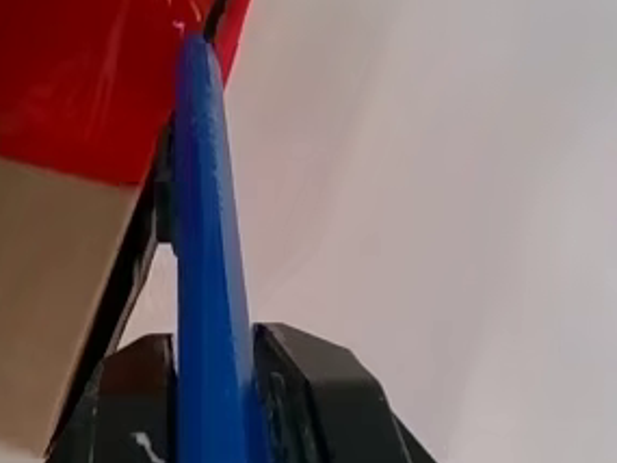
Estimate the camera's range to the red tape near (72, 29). Roughly 13.3 cm from the viewpoint.
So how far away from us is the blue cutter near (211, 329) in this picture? The depth is 7.9 cm.
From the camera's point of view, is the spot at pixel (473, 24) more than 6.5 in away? yes
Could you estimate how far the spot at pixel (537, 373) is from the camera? Roughly 21.2 cm from the viewpoint.
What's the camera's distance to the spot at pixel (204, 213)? It's about 9.6 cm away.
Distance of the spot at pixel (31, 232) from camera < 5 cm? no
